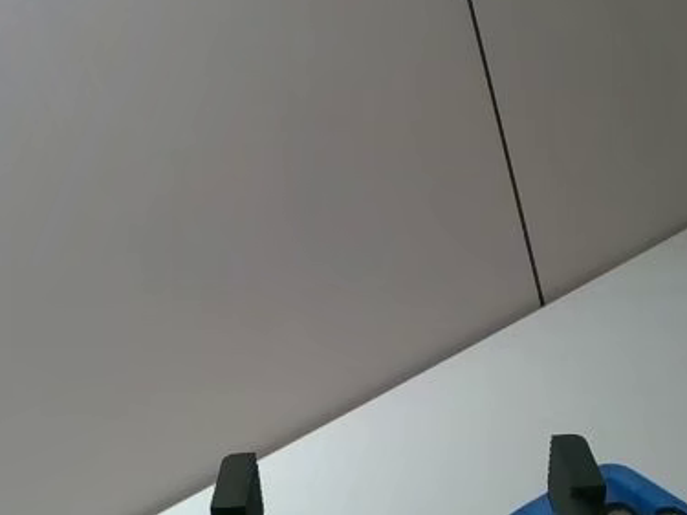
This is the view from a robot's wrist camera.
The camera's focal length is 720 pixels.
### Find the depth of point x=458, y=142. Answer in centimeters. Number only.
59.1

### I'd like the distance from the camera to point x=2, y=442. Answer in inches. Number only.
19.1

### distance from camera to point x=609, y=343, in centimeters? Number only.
56.8

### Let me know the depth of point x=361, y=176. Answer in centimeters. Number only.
56.1

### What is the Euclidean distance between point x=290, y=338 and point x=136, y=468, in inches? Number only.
5.7

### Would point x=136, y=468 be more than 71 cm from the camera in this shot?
No

